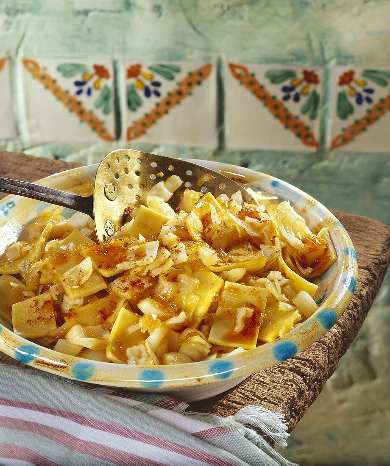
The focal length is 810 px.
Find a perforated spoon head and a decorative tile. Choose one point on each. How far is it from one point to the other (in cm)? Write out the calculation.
Perforated spoon head: pixel (139, 179), depth ≈ 64.4 cm
Decorative tile: pixel (273, 106), depth ≈ 91.4 cm
Difference in the image plane ≈ 16.7 cm
Depth difference = 91.4 - 64.4 = 27.0 cm
Distance = √(difference in the image plane² + depth difference²) = √(16.7² + 27.0²) = 31.7 cm
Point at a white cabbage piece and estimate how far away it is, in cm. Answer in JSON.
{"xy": [140, 255], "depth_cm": 58.3}
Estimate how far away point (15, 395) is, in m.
0.558
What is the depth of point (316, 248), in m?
0.597
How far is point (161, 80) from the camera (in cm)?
91.5
